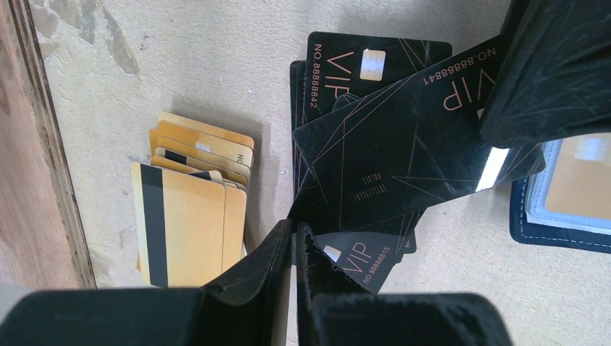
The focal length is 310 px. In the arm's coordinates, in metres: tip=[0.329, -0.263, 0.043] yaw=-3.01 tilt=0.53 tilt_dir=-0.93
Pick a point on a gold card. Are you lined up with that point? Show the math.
Gold card: at (207, 142)
Going straight down, the gripper lands at: (310, 199)
Error right in the picture: about -0.051 m
Error up in the picture: about 0.034 m
Picture right, in the arm's axes = (cos(yaw), sin(yaw)) = (cos(-3.01), sin(-3.01)) = (-0.991, -0.131)
Picture up, in the arm's axes = (-sin(yaw), cos(yaw)) = (0.131, -0.991)
Move = error right * picture right + error up * picture up = -0.051 * (-0.991, -0.131) + 0.034 * (0.131, -0.991) = (0.055, -0.027) m
Goal = tip + move = (0.329, -0.263) + (0.055, -0.027) = (0.384, -0.290) m
Length of the move = sqrt(0.055^2 + (-0.027)^2) = 0.061 m
Lined up (within 0.02 m)? 0.061 >= 0.02, so no
